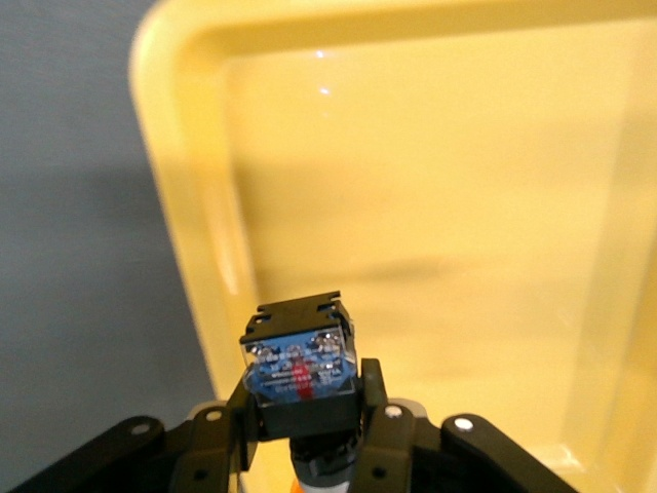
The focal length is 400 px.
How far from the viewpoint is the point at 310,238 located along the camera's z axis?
207mm

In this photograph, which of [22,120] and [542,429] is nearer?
[22,120]

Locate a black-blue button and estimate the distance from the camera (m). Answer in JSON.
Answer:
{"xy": [300, 354], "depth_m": 0.125}

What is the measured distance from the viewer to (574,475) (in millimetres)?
279

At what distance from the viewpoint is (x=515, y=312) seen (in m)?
0.227

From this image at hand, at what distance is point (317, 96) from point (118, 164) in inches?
4.12

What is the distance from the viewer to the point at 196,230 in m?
0.175

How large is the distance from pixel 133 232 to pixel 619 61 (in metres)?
0.247

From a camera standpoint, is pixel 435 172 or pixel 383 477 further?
pixel 435 172

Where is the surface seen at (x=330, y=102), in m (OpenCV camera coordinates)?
(-0.001, -0.066, 0.181)

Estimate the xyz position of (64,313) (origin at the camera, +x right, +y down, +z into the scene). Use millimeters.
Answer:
(-157, 39, 231)

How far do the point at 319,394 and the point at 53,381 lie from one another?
216 millimetres

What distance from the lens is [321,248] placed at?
0.687ft

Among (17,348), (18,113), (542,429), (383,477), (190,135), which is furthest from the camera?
(542,429)

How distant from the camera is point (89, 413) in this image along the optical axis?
0.261 metres

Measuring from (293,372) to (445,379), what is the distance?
0.151 metres

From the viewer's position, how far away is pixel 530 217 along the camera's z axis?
0.667ft

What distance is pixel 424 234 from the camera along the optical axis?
20.7 centimetres
